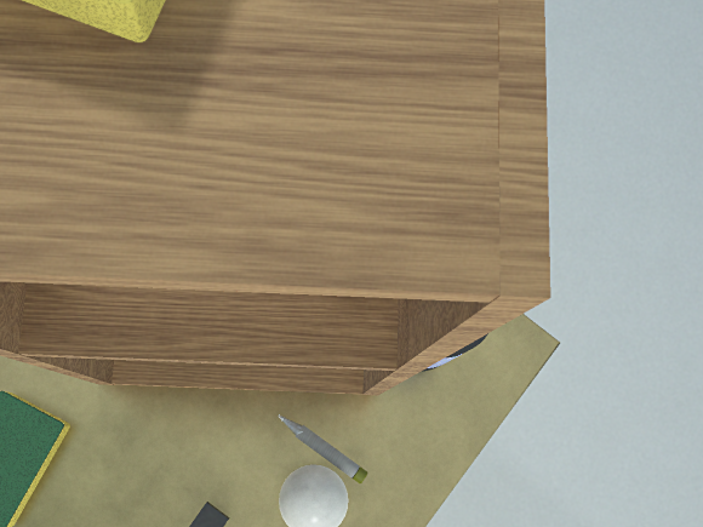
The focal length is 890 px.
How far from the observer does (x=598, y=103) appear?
6.022 ft

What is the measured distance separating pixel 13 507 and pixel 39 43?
65.5cm

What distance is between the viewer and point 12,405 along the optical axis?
861mm

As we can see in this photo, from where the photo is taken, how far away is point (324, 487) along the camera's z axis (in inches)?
32.80

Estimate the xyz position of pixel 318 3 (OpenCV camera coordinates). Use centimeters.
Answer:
(-1.2, -9.3, 31.4)

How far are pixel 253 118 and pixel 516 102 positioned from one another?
0.302 ft

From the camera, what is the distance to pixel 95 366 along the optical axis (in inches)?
31.78

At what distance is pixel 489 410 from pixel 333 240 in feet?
2.16

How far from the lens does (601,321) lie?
1.75 meters

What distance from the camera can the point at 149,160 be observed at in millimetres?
299

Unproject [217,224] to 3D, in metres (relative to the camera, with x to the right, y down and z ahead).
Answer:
(-0.045, -0.013, 0.296)

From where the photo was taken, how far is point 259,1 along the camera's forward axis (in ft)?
1.02

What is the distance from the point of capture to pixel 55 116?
30.0cm

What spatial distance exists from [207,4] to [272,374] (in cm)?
62.0
